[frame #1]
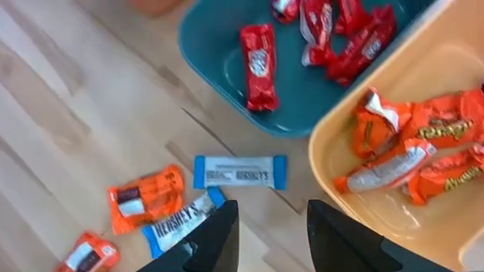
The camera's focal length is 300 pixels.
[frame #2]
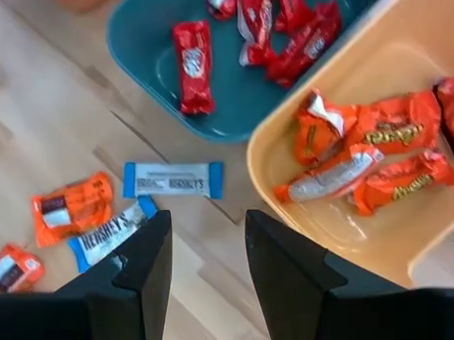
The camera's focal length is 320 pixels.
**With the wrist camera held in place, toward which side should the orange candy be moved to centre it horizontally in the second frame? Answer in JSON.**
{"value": "right"}

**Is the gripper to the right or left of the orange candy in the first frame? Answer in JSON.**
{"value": "right"}

